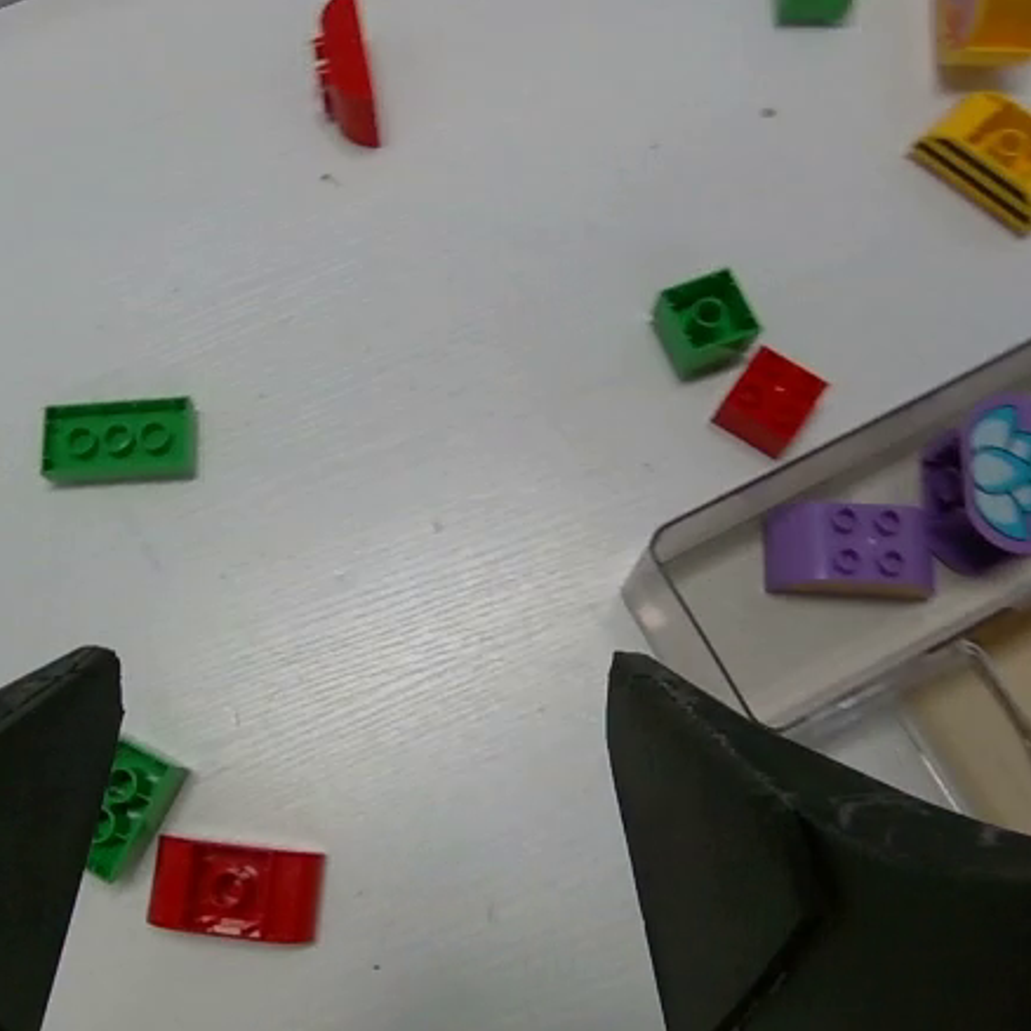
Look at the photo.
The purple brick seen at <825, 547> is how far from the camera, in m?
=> 0.347 m
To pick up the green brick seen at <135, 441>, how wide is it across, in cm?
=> 3.5 cm
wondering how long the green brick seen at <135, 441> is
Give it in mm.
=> 67 mm
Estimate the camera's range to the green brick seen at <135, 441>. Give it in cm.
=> 39.2 cm
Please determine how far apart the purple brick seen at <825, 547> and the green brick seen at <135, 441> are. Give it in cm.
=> 28.0 cm
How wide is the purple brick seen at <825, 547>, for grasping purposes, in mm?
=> 34 mm
